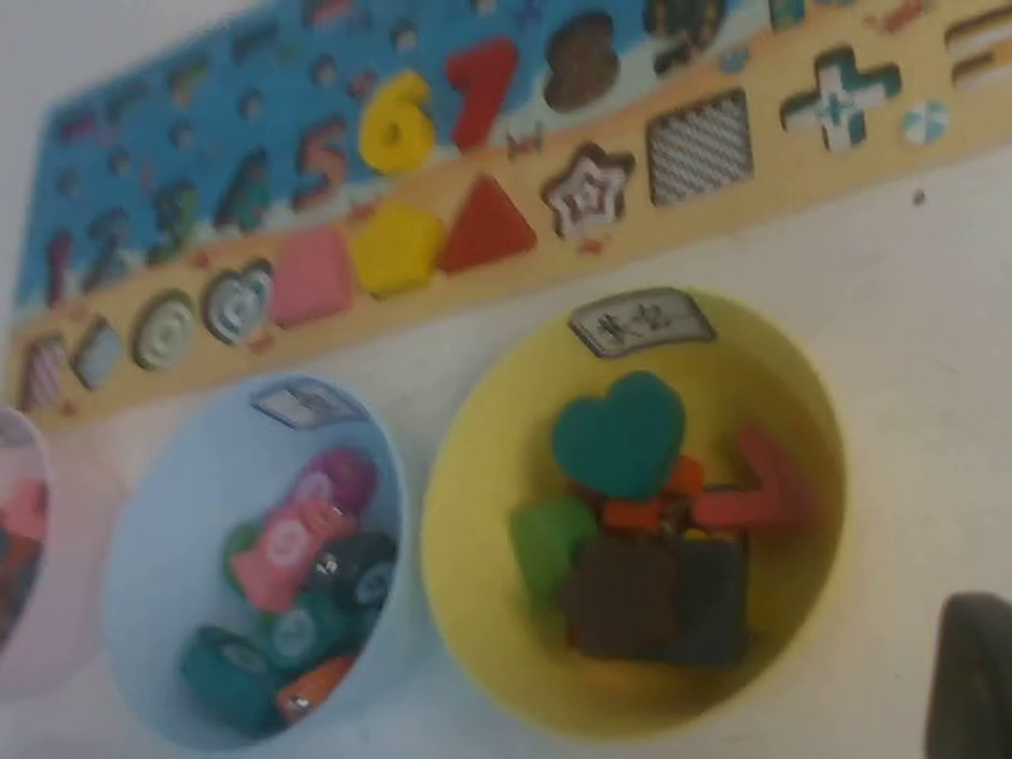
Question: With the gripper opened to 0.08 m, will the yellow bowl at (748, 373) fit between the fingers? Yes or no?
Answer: no

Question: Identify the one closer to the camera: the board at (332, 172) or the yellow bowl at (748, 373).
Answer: the yellow bowl

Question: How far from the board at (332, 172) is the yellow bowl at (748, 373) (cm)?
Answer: 23 cm

